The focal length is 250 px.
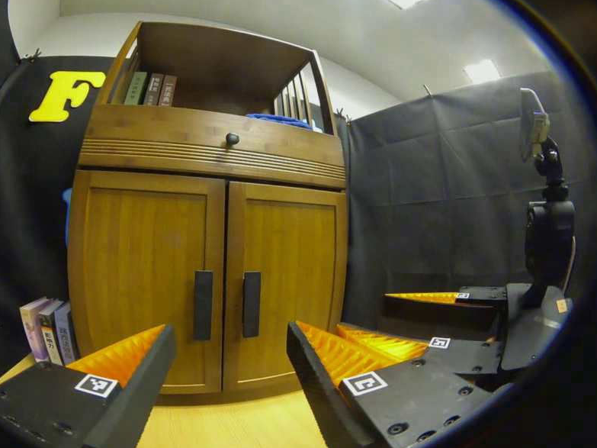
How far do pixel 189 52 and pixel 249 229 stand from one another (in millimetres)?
718

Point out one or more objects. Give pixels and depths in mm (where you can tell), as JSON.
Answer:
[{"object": "wooden tabletop", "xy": [229, 443]}, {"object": "shoe cabinet", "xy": [207, 267], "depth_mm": 416}]

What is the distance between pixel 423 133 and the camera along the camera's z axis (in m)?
1.096

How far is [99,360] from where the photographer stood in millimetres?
70

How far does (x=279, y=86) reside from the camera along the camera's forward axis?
2.804ft

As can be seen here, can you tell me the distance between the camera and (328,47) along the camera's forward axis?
164.5 cm

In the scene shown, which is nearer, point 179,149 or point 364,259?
point 179,149

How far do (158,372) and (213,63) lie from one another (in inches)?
37.59

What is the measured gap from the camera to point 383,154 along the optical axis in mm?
1306

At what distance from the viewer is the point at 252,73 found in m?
0.751

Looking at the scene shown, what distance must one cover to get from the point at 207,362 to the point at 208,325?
124 millimetres

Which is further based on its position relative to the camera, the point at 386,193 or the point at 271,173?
the point at 386,193

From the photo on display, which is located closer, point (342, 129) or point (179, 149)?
point (179, 149)

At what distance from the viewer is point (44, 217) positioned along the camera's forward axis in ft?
1.596

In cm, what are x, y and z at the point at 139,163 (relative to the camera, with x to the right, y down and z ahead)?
(-27.6, -12.3, 35.4)

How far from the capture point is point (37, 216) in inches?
18.36

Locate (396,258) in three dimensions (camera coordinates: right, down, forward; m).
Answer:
(0.533, 0.206, 1.221)

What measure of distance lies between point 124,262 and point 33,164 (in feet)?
2.269
